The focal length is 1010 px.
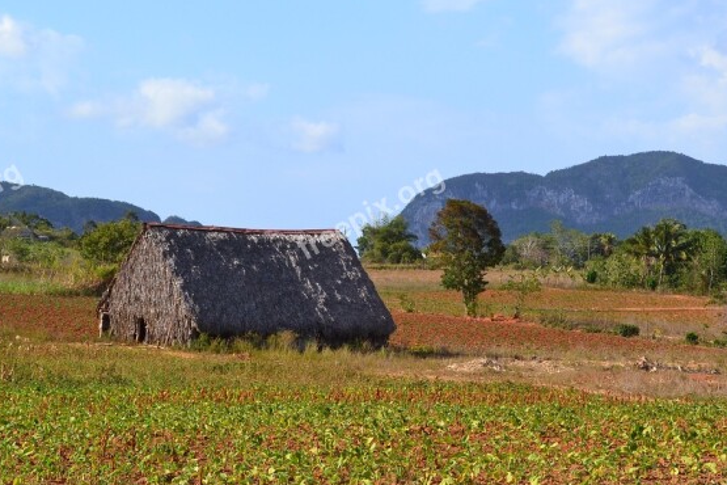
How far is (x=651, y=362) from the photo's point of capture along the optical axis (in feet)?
102

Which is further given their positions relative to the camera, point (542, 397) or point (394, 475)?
point (542, 397)

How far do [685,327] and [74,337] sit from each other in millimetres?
26877

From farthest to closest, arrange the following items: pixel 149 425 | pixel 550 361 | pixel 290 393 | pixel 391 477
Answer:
1. pixel 550 361
2. pixel 290 393
3. pixel 149 425
4. pixel 391 477

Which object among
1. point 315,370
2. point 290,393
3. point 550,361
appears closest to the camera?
point 290,393

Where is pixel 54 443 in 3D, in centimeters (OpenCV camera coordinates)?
(-402, 262, 1333)

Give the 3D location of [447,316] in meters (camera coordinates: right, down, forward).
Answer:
(3.90, 3.45, 47.03)

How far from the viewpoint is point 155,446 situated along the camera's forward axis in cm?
1334

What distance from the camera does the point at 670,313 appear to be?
175 ft

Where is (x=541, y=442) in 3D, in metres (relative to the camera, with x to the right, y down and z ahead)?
(2.50, 2.81, 14.14)

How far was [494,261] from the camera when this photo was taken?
46790 millimetres

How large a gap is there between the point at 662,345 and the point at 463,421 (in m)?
24.1

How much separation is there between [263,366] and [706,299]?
45389 mm

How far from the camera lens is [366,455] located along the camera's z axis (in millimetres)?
12737

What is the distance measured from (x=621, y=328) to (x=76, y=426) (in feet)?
105

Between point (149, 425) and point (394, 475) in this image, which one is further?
point (149, 425)

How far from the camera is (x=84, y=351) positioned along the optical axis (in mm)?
27868

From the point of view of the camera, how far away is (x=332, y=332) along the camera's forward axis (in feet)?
107

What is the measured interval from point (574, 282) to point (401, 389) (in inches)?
2140

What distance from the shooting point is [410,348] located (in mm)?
33116

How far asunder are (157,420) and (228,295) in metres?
16.2

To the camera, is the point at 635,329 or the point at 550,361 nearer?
the point at 550,361

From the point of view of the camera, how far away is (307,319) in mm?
32133
